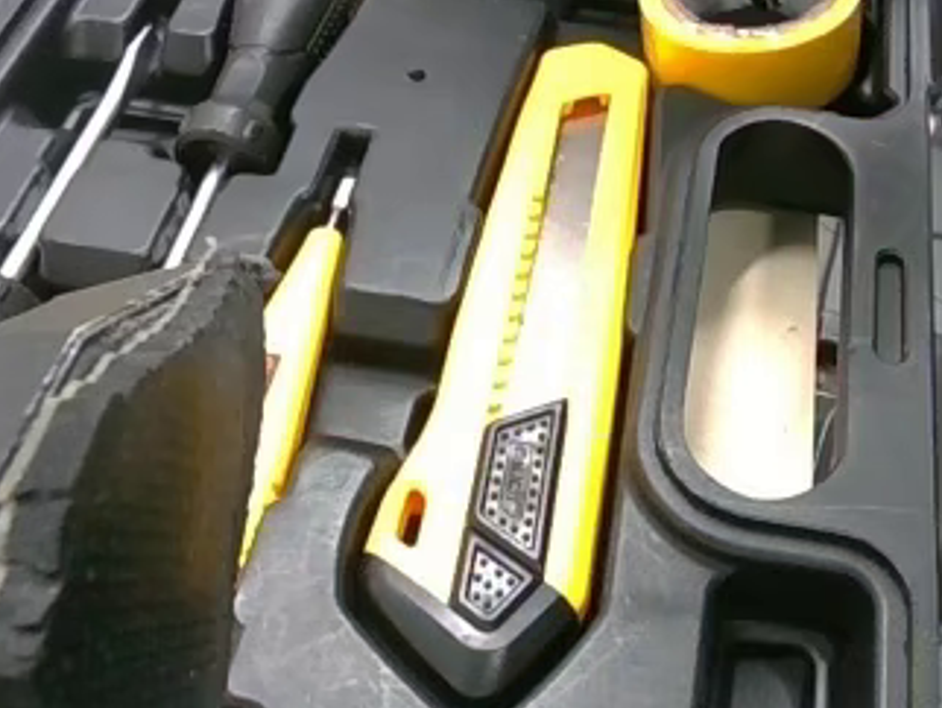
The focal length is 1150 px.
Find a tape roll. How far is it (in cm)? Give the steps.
Pixel: (718, 48)
Edge pixels: (641, 9), (857, 21)
Apparent size = sqrt((857 - 641)**2 + (21 - 9)**2) = 216 px
Physical size ~ 4.5 cm
Distance = focal length * physical size / apparent size = 1150 * 4.5 / 216 = 24.0 cm
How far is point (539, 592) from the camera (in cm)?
17.4
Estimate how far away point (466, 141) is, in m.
0.229
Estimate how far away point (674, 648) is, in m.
0.171
